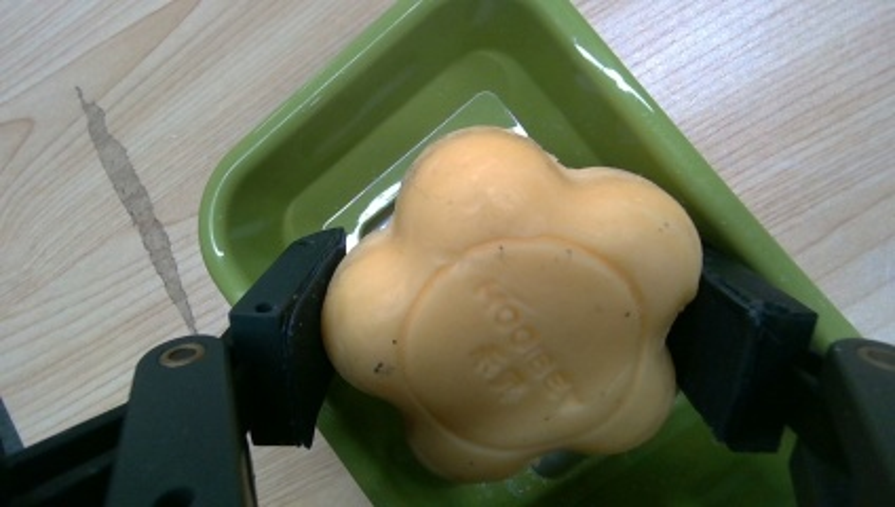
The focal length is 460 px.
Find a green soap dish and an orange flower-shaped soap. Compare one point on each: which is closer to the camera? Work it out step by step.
Green soap dish: pixel (459, 64), depth ≈ 11.1 cm
Orange flower-shaped soap: pixel (507, 301), depth ≈ 6.6 cm
Compare the depths: 6.6 < 11.1
Closer: orange flower-shaped soap
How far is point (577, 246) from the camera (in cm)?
6.5
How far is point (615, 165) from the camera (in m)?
0.102
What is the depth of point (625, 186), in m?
0.071
